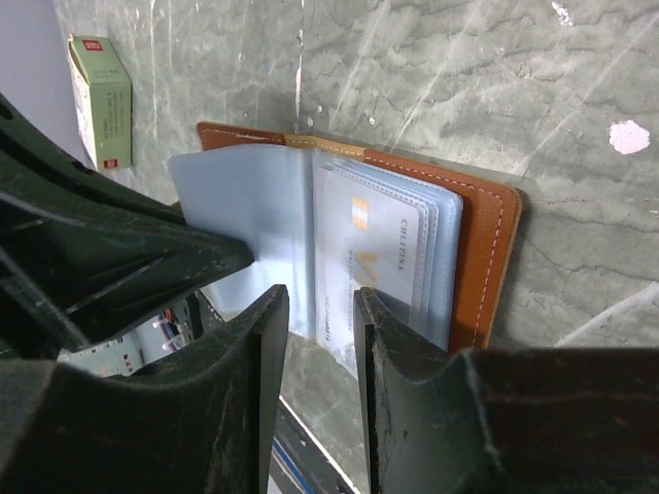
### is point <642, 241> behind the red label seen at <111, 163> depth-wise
no

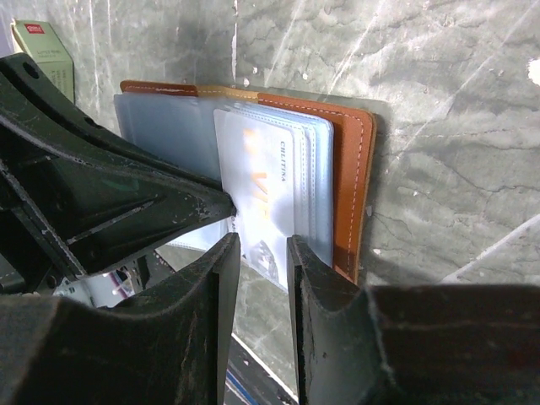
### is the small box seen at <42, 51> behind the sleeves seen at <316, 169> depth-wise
yes

